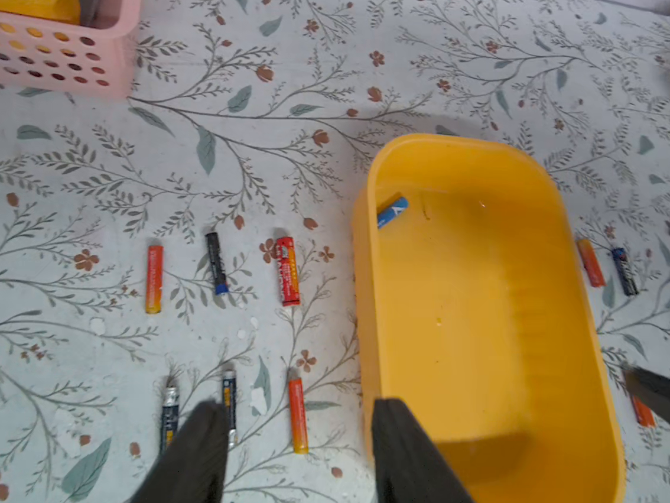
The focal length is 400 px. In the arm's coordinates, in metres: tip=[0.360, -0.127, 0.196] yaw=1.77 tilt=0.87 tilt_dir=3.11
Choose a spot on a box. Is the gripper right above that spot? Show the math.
Box: at (480, 318)
Going straight down, the gripper lands at: (239, 382)
Error right in the image ≈ 0.191 m
Error up in the image ≈ 0.041 m
Image right, in the arm's axes = (cos(yaw), sin(yaw)) = (cos(1.77), sin(1.77)) = (-0.198, 0.980)
Image up, in the arm's axes = (-sin(yaw), cos(yaw)) = (-0.980, -0.198)
Move = error right · image right + error up · image up = 0.191 · (-0.198, 0.980) + 0.041 · (-0.980, -0.198) = (-0.078, 0.179) m
New position = tip + move = (0.360, -0.127) + (-0.078, 0.179) = (0.282, 0.052) m
Length of the move = √((-0.078)² + 0.179²) = 0.195 m
Lined up (within 0.02 m)? 0.195 ≥ 0.02, so no
